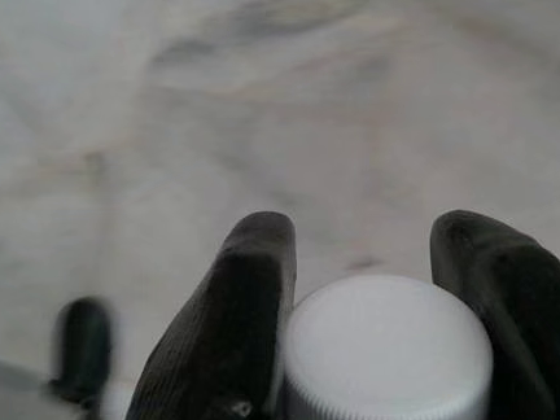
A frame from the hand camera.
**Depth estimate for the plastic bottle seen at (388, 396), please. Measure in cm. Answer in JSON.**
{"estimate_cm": 6.1}

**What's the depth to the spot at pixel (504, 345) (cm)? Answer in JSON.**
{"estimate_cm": 6.5}

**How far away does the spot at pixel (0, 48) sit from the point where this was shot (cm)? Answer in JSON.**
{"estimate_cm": 77.6}

